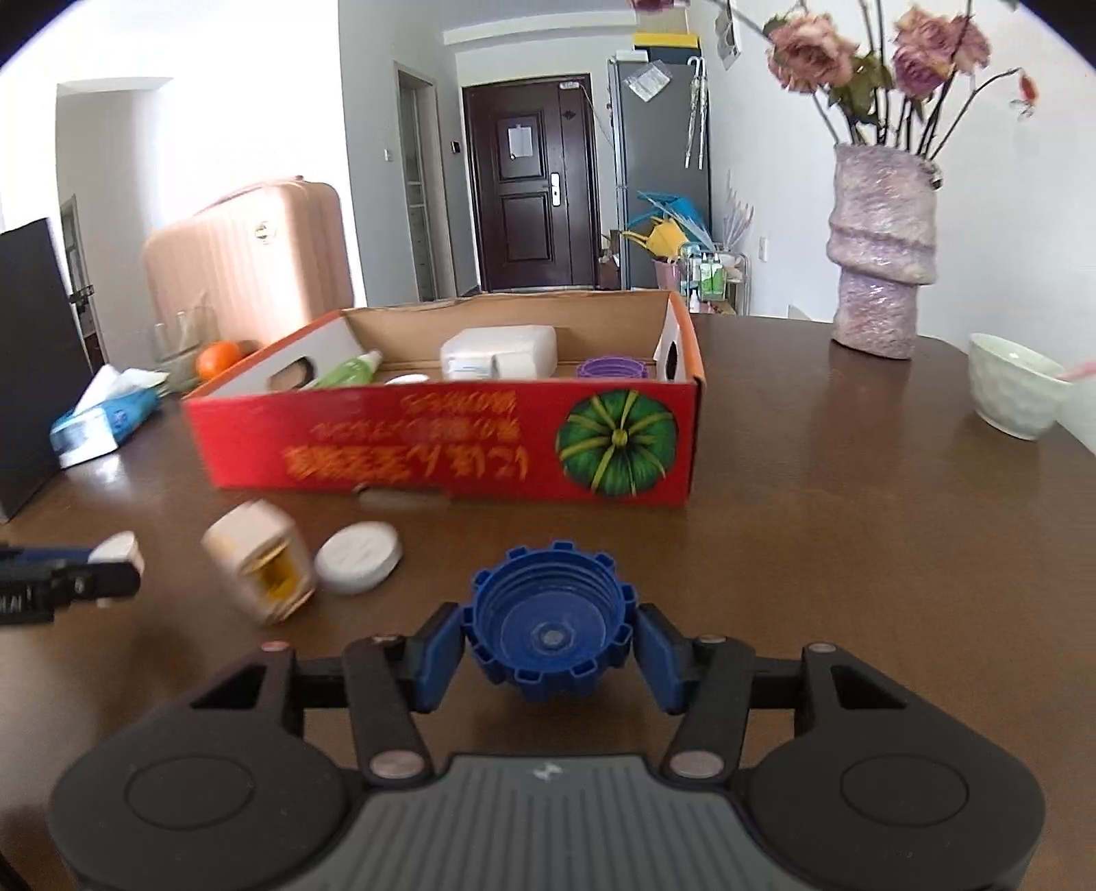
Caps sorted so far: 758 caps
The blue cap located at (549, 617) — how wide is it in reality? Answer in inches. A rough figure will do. 2
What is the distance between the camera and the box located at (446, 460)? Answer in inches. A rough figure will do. 10
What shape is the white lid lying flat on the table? Round, like a disc
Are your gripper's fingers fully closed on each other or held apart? Held apart, partly open around an object
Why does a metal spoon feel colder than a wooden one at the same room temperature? Metal conducts heat away from your hand faster than wood does.
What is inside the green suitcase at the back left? The suitcase is pink, and its contents aren't visible
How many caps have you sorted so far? 758 caps
